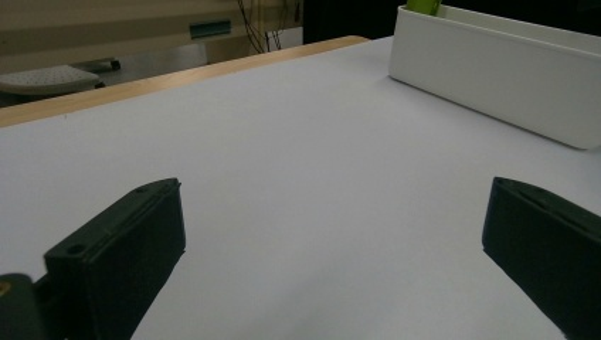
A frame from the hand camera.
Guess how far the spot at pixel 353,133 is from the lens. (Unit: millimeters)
323mm
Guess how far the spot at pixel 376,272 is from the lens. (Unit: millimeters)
191mm
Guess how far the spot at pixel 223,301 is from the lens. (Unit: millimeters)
170mm
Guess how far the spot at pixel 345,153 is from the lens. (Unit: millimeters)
294mm
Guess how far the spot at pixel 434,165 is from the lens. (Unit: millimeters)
289mm
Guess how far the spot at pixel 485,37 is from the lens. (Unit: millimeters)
341mm
